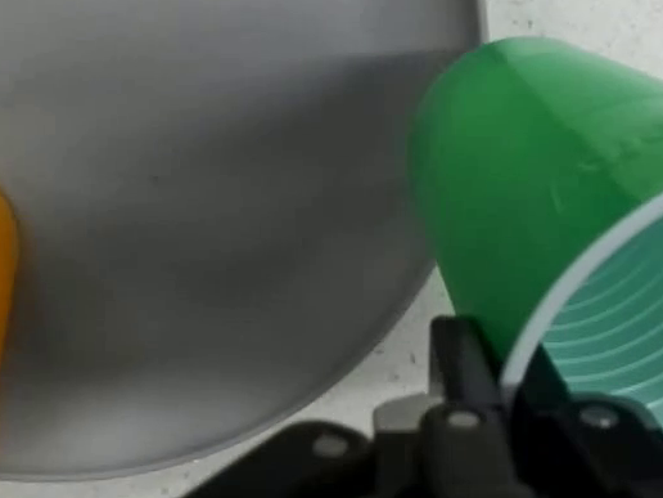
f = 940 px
Query: Please report the distance between the lens and the green tapered plastic cup at [572, 162]. A rough figure will do.
Result: 161 millimetres
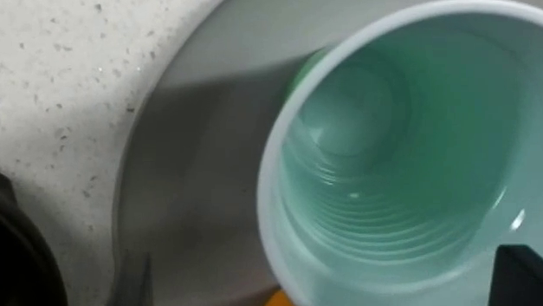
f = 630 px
Query: Please report the distance between the lens and the point at [21, 165]. A rough figure will do.
Result: 267 millimetres
